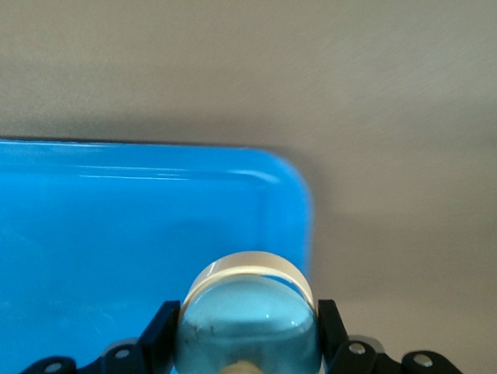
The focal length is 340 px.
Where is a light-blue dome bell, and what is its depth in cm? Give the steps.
Position in the image: (248, 325)
Edges: (178, 326), (317, 326)
Size in pixels = 317 - 178 = 139 px
Actual size: about 5.4 cm
Depth = focal length * actual size / size in pixels = 340 * 5.4 / 139 = 13.2 cm
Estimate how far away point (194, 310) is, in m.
0.129
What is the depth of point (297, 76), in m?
0.211
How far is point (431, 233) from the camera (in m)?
0.237
